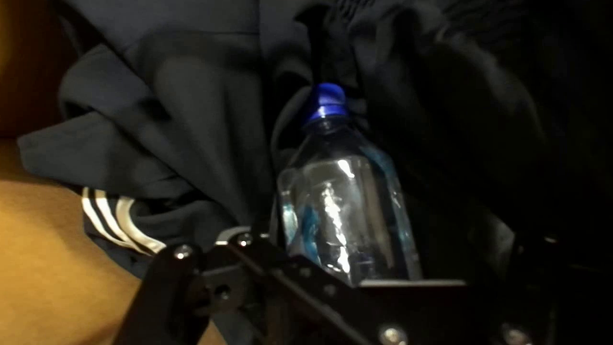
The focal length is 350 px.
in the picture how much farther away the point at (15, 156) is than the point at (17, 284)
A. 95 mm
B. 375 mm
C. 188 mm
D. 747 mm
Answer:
A
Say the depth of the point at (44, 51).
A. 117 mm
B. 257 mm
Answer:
B
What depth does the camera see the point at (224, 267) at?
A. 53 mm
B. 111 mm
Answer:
B
